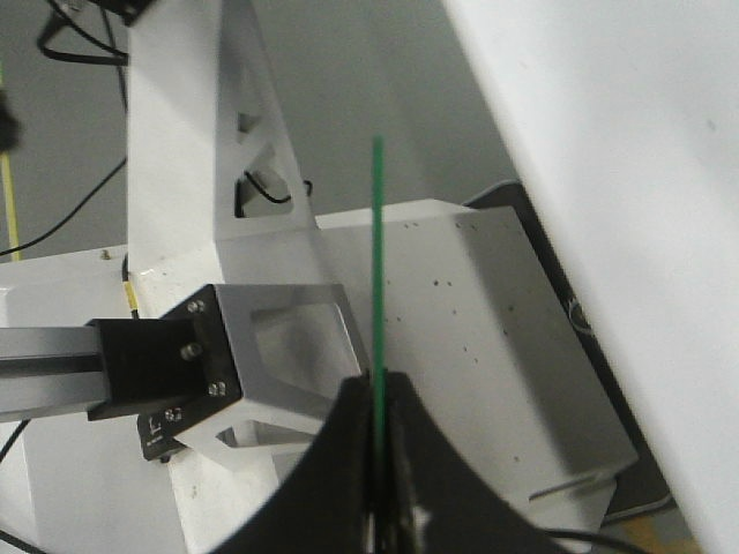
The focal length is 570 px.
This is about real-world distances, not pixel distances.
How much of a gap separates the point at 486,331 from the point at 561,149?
1.638 feet

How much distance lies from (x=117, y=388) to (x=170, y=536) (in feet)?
0.81

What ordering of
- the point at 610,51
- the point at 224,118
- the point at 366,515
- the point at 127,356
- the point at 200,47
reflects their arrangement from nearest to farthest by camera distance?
the point at 366,515 → the point at 610,51 → the point at 127,356 → the point at 200,47 → the point at 224,118

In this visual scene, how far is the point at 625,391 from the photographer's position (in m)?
0.20

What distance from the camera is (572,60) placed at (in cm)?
22.0

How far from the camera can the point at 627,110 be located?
207mm

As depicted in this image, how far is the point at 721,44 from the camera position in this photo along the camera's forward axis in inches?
7.61

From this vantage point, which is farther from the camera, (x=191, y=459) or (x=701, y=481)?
(x=191, y=459)

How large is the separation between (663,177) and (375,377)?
14.3 centimetres

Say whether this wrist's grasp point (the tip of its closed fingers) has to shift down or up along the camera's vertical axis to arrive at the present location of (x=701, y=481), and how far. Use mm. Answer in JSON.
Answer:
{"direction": "down", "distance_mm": 38}

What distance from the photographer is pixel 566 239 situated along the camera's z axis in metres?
0.21

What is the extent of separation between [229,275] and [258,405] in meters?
0.18

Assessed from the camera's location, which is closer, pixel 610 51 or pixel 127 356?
pixel 610 51

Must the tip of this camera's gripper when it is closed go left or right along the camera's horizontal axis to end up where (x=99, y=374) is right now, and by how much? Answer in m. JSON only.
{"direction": "left", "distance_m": 0.131}

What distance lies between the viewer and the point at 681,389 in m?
0.19

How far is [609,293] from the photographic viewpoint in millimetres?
203

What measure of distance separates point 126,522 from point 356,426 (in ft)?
1.45

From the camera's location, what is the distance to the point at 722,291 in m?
0.18

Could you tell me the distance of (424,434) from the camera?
0.287 ft

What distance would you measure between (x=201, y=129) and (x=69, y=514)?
0.31m

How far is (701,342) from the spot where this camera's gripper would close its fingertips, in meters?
0.13

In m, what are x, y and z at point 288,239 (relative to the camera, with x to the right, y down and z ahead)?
(-0.072, -0.022, 0.524)

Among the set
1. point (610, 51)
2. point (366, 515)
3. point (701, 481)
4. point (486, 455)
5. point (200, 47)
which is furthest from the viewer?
point (486, 455)

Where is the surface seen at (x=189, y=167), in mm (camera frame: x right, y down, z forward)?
(-138, -75, 446)

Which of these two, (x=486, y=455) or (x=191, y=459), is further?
(x=486, y=455)

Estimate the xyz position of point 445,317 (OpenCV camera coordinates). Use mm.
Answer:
(92, 63, 661)

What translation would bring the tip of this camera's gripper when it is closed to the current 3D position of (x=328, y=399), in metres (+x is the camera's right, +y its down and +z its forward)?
(-0.028, 0.060, 0.266)
